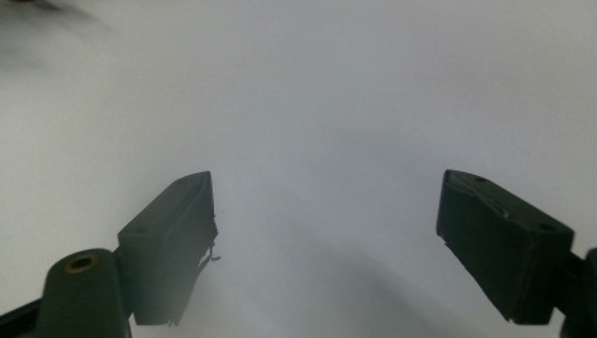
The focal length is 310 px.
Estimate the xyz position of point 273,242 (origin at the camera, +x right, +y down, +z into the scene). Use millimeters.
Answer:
(-11, 34, 144)

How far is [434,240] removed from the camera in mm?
140

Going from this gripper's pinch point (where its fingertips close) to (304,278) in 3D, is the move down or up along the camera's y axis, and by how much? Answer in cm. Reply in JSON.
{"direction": "down", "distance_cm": 3.9}

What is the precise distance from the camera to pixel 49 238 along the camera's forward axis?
0.498ft

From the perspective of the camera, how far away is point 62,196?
16.7 cm

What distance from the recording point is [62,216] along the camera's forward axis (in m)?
0.160

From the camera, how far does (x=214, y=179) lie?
6.63 inches

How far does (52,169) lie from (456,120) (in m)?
0.245

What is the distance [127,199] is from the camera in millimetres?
164

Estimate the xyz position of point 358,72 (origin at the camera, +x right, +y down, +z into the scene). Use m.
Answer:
(0.044, -0.070, 0.219)

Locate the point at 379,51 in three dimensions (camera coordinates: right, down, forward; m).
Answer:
(0.063, -0.091, 0.233)

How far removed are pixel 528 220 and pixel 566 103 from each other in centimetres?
17.5

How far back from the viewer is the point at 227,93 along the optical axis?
0.699 ft

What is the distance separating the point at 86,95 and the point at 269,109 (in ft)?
0.458

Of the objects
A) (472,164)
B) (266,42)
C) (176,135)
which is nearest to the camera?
(472,164)

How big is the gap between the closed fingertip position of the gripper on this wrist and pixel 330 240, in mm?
40

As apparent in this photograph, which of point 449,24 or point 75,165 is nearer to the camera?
point 75,165

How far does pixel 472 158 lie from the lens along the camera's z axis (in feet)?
0.549

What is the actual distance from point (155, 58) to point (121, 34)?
0.061 metres

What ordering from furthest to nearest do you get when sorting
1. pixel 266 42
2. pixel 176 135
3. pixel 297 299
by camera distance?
1. pixel 266 42
2. pixel 176 135
3. pixel 297 299

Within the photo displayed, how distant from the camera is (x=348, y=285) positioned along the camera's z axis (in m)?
0.130

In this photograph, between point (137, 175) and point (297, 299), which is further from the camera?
point (137, 175)

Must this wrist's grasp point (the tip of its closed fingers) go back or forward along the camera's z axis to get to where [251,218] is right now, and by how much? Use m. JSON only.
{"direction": "forward", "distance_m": 0.040}

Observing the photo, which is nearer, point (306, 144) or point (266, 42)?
point (306, 144)

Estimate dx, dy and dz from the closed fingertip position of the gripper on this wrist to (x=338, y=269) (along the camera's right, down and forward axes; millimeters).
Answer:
(9, 36, 22)

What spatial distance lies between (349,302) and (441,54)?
0.193 meters

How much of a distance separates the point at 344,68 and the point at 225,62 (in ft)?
0.298
